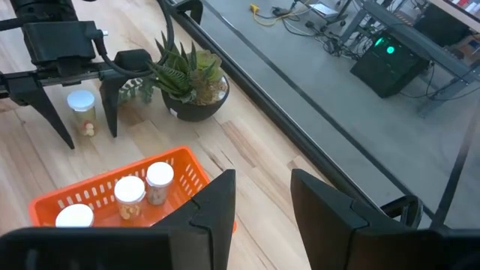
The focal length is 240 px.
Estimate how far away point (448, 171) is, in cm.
209.0
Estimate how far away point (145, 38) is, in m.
0.468
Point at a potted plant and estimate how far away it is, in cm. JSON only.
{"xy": [189, 78], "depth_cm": 30.5}
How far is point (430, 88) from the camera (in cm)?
288.2
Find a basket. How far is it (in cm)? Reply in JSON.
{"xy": [91, 192], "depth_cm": 23.6}
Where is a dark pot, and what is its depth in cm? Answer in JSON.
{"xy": [190, 112], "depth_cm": 34.9}
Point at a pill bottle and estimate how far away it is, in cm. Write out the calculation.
Pixel: (160, 169)
Edges: (147, 183), (170, 183)
Span in the image = 170 - 147 = 23 px
Real span ≈ 2.3 cm
Depth = focal length × real span / span in the image = 240 × 2.3 / 23 = 24.0 cm
